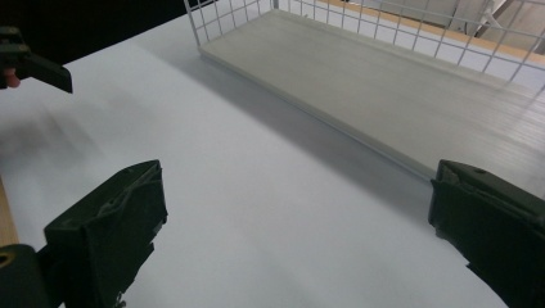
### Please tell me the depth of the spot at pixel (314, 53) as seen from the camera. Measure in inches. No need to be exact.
13 inches

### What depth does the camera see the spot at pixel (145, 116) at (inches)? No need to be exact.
13 inches

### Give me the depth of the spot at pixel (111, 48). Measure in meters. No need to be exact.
0.44 meters

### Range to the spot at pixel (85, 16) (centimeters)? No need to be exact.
103 centimeters

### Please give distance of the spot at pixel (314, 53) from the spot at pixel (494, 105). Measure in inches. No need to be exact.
8 inches

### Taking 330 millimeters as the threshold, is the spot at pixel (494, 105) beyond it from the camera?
No

